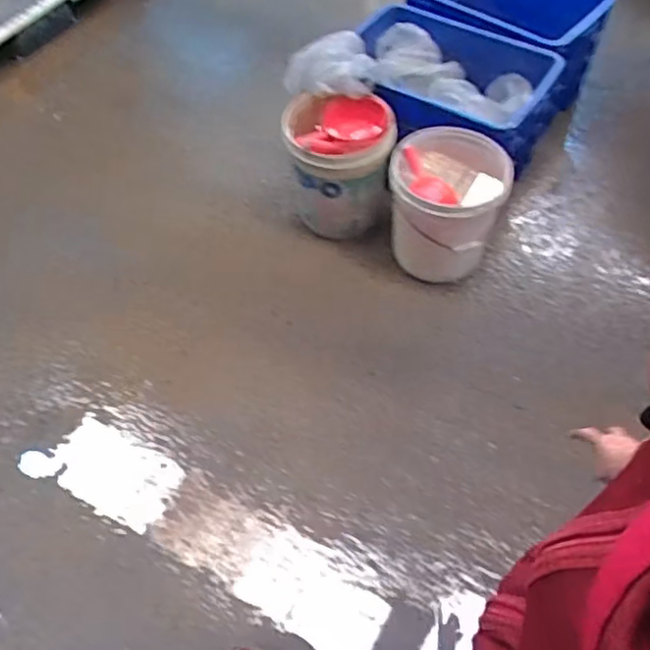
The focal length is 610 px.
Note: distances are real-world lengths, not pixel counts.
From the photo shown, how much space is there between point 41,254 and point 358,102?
1144 mm

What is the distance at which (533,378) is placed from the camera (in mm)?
1735

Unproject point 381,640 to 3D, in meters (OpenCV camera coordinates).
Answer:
(0.123, 0.686, 1.315)

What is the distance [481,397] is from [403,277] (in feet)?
1.556

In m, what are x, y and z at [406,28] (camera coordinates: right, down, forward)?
(0.293, -1.069, 2.186)

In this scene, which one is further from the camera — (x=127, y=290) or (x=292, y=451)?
(x=127, y=290)

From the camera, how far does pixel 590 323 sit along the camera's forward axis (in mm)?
1863

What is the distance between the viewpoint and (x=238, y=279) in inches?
75.78

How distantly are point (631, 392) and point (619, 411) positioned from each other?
0.073m

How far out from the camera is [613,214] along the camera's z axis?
223.2cm

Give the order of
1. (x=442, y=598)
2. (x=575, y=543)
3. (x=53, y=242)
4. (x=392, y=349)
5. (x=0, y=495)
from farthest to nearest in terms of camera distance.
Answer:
(x=53, y=242), (x=392, y=349), (x=0, y=495), (x=442, y=598), (x=575, y=543)

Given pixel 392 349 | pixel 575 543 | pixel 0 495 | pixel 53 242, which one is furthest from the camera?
pixel 53 242

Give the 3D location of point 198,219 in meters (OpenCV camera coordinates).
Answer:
(-0.433, -0.362, 2.075)

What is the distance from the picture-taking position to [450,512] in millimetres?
1494

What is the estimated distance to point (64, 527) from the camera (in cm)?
149.4

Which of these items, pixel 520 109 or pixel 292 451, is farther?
pixel 520 109

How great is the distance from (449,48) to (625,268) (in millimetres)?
1005

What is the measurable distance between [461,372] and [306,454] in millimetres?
512

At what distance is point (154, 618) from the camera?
1362 millimetres

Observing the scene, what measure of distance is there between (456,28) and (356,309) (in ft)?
3.870

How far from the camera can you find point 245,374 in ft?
5.676

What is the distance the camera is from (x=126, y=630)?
1.344 metres

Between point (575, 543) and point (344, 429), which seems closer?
point (575, 543)
